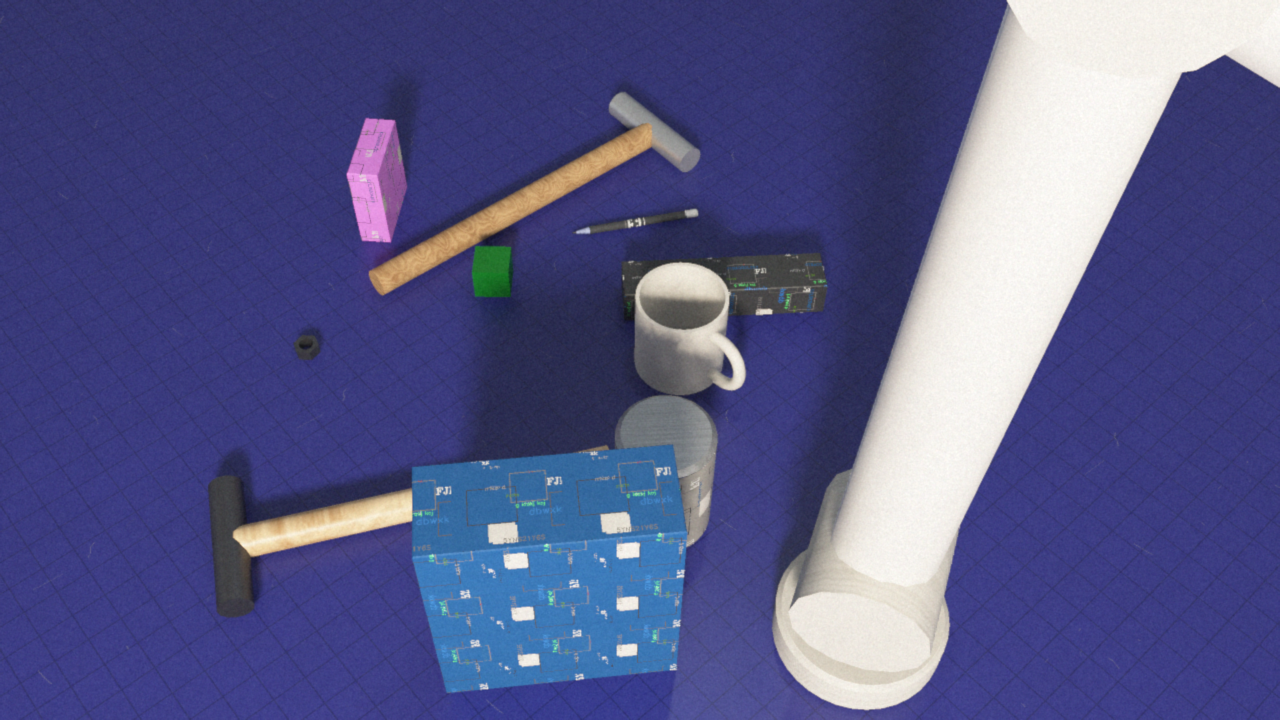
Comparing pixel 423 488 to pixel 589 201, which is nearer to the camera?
pixel 423 488

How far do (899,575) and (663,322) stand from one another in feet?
1.246

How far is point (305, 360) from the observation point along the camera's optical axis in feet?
3.512

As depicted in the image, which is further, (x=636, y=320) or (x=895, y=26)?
(x=895, y=26)

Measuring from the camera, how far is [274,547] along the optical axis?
36.91 inches

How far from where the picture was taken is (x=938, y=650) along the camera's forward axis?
34.28 inches

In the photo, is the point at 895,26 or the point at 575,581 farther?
the point at 895,26

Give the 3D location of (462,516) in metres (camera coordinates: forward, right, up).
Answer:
(0.752, -0.107, -0.095)

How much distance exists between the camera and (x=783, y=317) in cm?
110.8

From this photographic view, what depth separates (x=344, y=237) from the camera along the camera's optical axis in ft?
3.817

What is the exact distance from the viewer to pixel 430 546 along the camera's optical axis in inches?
29.07

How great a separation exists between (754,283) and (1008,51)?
0.595 m

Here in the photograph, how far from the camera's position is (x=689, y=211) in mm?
1181

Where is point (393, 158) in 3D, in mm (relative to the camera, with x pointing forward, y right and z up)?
(1147, -227, 186)

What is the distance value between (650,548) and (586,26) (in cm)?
78.4

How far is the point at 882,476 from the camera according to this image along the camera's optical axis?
71.4 centimetres

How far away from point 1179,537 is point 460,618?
56.4 centimetres
